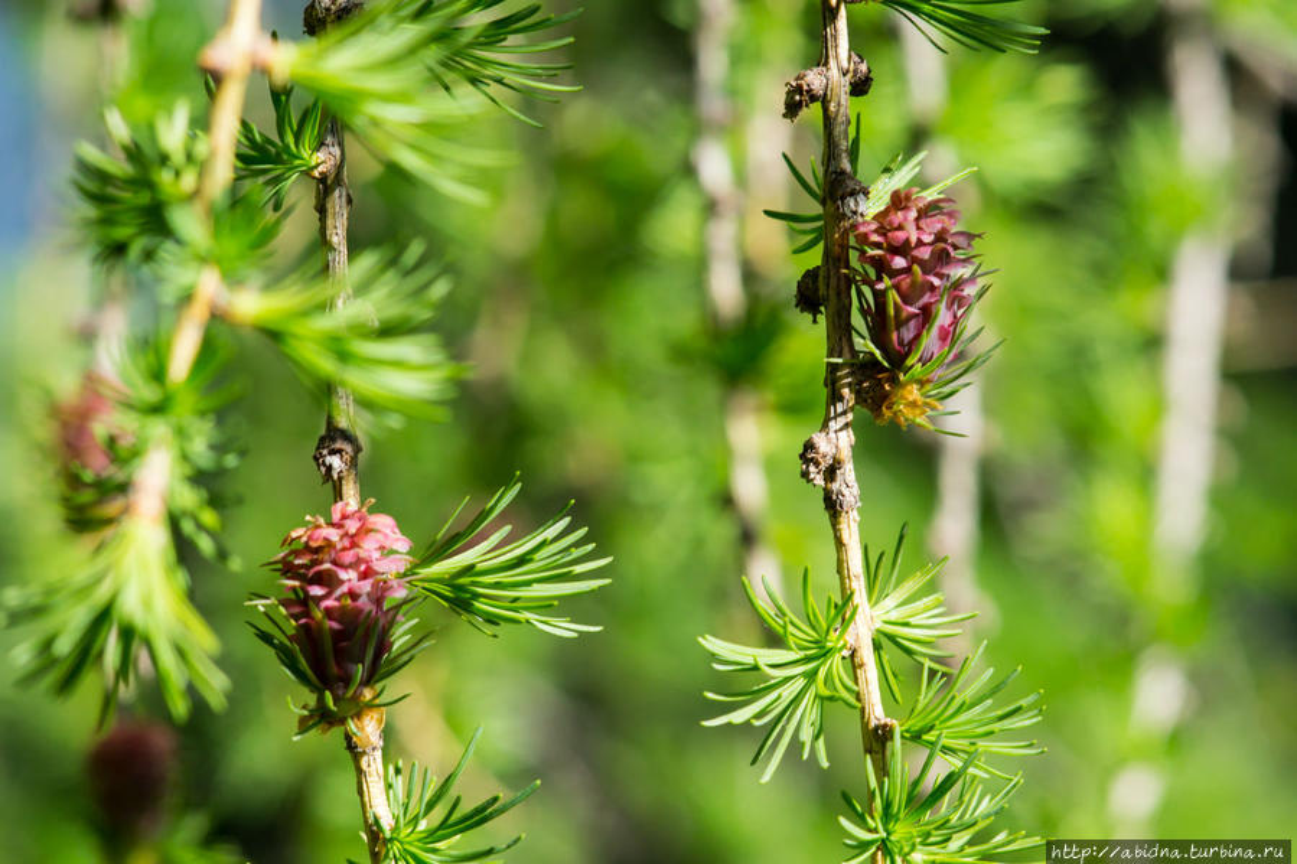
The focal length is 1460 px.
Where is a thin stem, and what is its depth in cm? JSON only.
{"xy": [336, 271], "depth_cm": 11.1}
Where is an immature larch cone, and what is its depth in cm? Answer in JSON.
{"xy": [344, 593], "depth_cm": 10.8}
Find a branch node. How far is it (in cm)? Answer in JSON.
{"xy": [818, 85], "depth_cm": 11.5}
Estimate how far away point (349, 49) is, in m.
0.105
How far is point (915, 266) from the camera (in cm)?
11.1
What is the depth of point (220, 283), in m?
0.104
